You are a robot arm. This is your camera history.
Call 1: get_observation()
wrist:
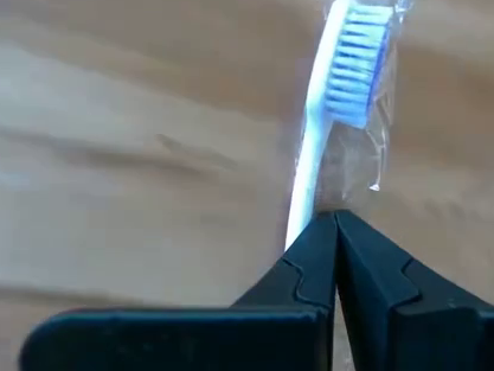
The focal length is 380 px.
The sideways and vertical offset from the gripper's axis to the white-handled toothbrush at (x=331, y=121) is 0.00 m to the left and 0.03 m up.
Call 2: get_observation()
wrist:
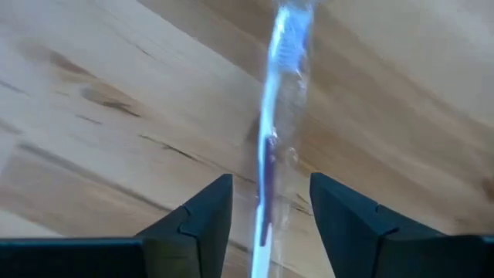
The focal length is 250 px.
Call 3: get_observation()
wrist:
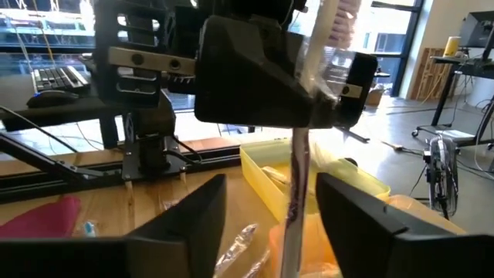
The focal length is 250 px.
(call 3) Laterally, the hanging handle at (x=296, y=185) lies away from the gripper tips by 0.01 m to the right.
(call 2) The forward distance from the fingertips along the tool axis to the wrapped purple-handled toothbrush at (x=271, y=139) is 0.04 m.
